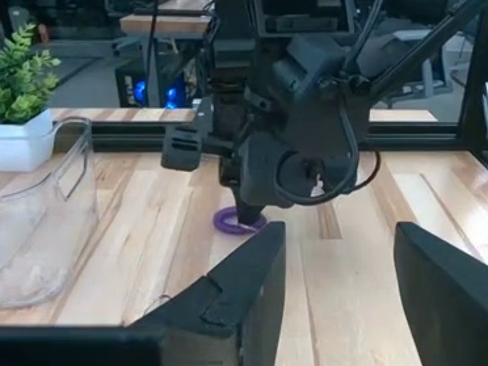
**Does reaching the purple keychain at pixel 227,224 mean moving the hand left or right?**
Pretty sure it's left.

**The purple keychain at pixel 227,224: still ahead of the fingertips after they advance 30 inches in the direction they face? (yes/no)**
No.

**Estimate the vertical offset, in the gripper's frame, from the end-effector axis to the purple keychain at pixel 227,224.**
The gripper should go 6.1 inches down.

